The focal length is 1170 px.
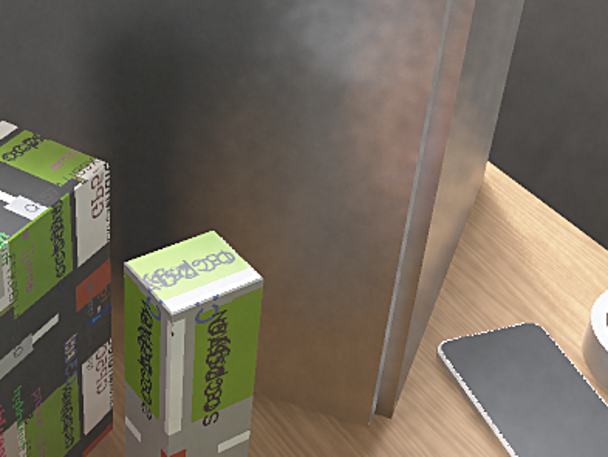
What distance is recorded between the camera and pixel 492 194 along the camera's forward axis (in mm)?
855

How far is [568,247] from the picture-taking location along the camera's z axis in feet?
2.666

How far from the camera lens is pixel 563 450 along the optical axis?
65.0cm

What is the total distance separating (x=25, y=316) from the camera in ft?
1.688

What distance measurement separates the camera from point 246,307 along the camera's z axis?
469 millimetres

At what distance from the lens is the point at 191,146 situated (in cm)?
58.4

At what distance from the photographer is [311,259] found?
60.0cm
